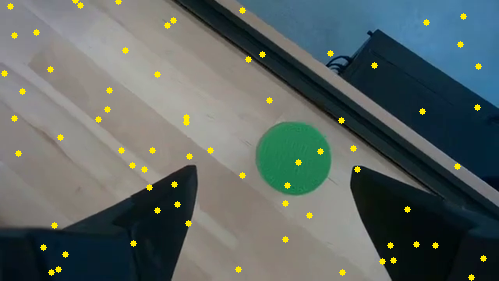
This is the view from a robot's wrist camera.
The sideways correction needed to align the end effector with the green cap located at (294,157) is 1.6 cm to the right.
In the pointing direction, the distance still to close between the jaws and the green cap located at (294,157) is 4.2 cm.
